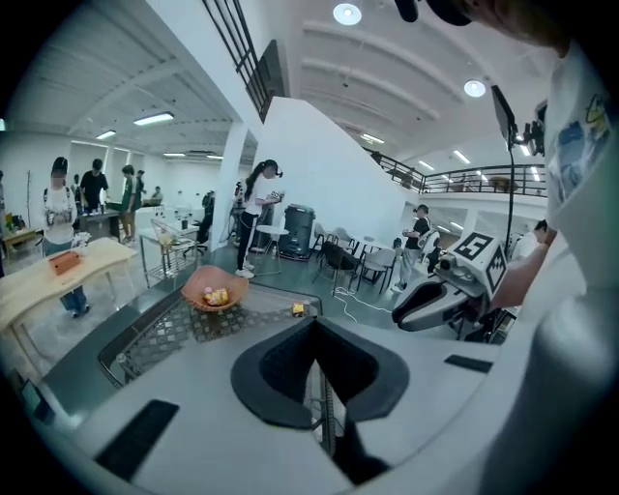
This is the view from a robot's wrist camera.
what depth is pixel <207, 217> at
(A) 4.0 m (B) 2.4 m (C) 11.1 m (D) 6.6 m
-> B
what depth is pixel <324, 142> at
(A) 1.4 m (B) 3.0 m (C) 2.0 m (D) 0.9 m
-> B
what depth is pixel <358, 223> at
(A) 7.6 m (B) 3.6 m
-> B
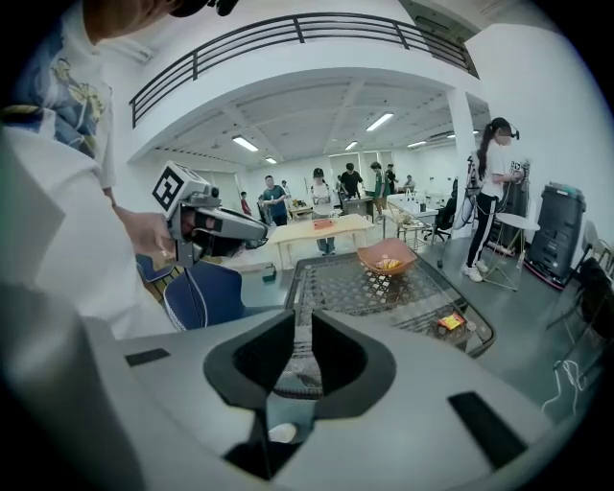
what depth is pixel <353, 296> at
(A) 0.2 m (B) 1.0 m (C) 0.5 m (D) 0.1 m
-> C
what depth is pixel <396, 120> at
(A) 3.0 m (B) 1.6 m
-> A
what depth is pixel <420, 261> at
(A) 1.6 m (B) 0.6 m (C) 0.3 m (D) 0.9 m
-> B
